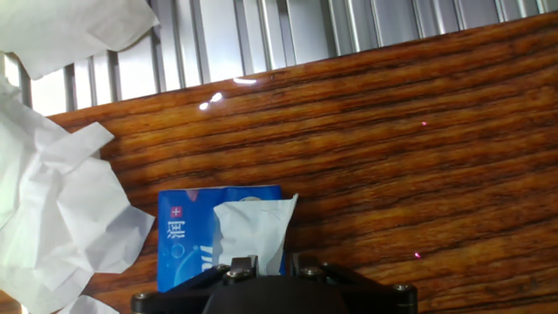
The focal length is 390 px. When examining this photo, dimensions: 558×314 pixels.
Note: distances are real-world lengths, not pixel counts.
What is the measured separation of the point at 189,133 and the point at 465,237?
9.96 inches

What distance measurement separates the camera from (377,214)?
1.109ft

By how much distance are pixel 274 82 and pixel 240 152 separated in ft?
0.23

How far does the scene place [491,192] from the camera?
13.41 inches

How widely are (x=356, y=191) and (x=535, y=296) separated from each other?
171mm

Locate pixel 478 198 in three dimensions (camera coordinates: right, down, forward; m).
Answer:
(0.169, 0.039, 0.340)

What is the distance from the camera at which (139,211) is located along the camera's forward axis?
1.063ft

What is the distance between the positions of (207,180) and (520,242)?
0.892 feet

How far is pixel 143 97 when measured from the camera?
352 mm

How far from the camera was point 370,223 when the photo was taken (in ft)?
1.10

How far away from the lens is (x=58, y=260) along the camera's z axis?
0.31 m

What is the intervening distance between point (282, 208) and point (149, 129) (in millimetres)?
144

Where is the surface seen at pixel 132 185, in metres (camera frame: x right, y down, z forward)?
(-0.129, 0.027, 0.341)

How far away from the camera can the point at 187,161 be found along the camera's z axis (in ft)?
1.13

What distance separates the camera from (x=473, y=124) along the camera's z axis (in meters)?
0.35

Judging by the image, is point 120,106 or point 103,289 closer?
point 103,289

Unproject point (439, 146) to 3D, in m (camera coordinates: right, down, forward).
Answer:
(0.139, -0.006, 0.346)

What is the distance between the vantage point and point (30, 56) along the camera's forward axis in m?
0.34

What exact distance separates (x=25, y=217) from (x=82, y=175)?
1.99 inches

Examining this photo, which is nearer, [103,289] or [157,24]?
[103,289]
